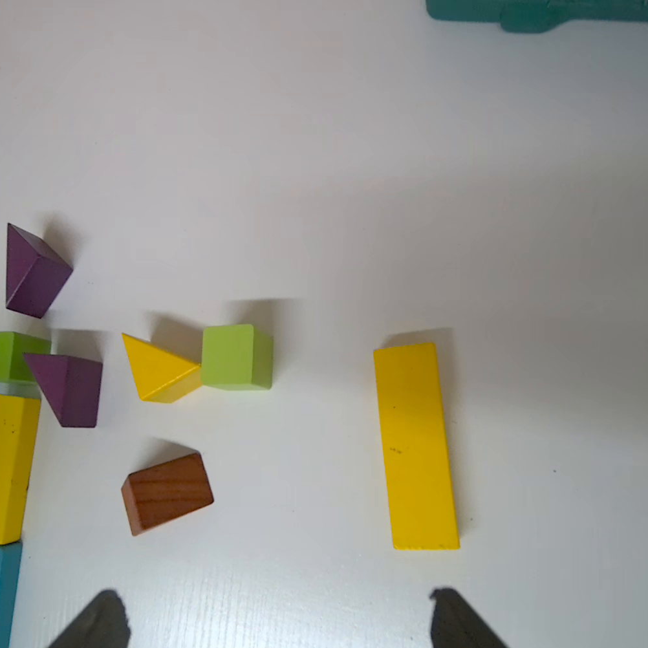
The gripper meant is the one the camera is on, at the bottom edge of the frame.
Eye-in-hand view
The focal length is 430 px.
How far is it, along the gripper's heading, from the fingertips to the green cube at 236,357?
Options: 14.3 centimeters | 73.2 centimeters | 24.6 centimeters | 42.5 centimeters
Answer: 14.3 centimeters
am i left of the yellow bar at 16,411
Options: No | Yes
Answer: No
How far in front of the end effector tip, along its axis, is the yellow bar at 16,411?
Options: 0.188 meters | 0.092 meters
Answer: 0.188 meters
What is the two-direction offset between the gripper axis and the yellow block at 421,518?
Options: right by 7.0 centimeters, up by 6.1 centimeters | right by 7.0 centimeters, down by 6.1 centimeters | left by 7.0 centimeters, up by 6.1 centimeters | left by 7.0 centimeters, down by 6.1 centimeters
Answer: right by 7.0 centimeters, down by 6.1 centimeters
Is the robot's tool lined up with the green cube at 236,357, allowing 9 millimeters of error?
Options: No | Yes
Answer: No
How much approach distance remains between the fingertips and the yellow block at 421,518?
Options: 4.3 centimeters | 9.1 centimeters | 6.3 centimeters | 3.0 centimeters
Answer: 9.1 centimeters
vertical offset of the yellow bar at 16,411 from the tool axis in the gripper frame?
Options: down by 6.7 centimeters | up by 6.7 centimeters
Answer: down by 6.7 centimeters
